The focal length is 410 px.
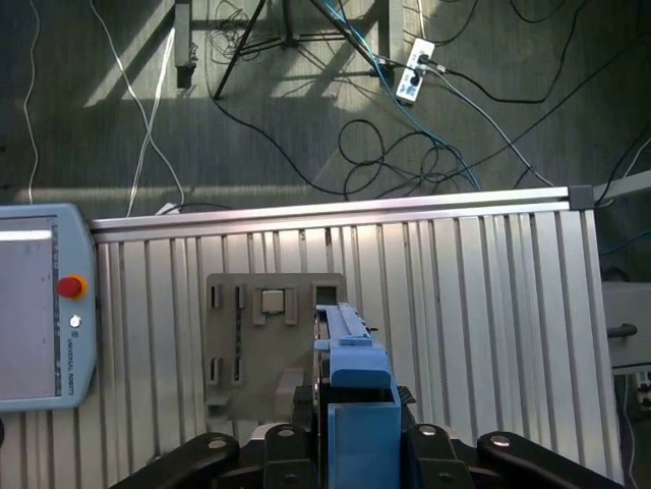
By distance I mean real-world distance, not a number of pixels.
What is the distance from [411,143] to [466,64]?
0.37 metres

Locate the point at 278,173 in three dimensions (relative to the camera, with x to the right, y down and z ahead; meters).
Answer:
(-0.164, -0.276, 1.481)

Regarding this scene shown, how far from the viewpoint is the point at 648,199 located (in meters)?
1.48

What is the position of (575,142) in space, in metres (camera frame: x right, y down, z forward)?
(0.945, -0.400, 1.498)

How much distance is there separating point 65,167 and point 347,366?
169.8cm

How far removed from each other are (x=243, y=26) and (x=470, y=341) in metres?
1.42

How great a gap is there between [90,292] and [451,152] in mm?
1291

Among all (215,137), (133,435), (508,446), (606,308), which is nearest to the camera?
(508,446)

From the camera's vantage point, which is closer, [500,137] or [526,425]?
[526,425]

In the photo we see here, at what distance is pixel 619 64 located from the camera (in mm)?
1511

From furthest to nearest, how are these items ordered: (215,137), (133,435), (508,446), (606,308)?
(215,137) > (606,308) > (133,435) > (508,446)

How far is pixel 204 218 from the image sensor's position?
0.62m

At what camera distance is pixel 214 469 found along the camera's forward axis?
9.9 centimetres

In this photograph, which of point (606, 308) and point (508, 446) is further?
point (606, 308)

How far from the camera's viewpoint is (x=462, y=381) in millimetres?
611

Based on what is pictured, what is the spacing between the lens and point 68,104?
1.50m

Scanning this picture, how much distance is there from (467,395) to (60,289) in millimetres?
611

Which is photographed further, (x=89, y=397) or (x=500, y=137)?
(x=500, y=137)

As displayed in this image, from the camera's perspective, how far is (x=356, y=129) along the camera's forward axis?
1494 millimetres

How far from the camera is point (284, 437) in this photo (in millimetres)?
109

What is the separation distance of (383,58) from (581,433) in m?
1.31

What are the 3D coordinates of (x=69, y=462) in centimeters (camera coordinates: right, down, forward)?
(-38.1, 32.0, 59.9)

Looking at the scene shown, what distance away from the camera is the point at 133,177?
4.848ft
